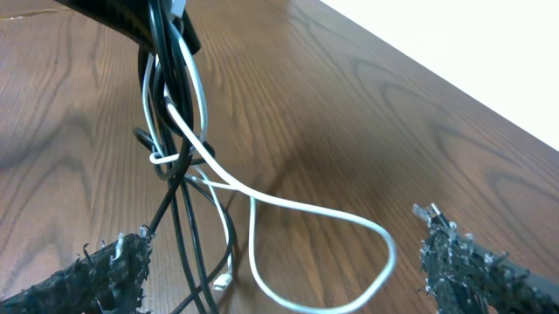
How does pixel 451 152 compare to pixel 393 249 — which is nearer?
pixel 393 249

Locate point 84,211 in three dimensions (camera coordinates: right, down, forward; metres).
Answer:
(-0.202, 0.059, 0.294)

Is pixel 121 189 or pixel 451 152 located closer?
pixel 121 189

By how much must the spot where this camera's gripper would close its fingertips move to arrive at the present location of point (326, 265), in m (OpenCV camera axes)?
(0.044, 0.063, 0.156)

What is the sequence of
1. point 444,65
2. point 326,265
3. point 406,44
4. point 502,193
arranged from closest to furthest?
1. point 326,265
2. point 502,193
3. point 444,65
4. point 406,44

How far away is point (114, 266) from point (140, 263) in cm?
1.5

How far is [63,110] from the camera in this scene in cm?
41.7

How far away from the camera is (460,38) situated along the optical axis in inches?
16.48

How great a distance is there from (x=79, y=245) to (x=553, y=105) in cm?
54.4

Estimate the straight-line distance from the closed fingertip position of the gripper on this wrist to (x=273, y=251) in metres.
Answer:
0.17

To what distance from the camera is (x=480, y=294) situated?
0.07m

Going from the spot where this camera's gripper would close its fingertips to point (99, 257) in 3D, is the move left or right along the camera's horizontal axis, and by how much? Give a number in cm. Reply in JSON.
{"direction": "left", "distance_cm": 4.7}

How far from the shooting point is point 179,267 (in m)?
0.25

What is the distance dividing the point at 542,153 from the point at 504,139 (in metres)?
0.04

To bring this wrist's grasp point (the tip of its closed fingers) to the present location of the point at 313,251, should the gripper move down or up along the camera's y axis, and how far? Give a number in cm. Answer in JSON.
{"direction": "down", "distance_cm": 5.4}

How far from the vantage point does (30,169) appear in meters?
0.34

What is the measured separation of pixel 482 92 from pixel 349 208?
29.5 centimetres

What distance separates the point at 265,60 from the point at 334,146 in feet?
0.80

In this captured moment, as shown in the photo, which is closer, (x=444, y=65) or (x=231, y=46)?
(x=444, y=65)

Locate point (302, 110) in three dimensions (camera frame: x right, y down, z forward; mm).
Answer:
(37, -65, 408)

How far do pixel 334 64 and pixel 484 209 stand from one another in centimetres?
32.1

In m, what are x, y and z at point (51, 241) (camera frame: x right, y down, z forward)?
(-0.217, 0.083, 0.271)

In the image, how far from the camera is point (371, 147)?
1.158 ft

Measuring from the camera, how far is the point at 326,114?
1.316ft

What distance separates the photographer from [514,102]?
0.38m

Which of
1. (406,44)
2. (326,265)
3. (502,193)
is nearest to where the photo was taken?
(326,265)

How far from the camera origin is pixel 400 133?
0.37 m
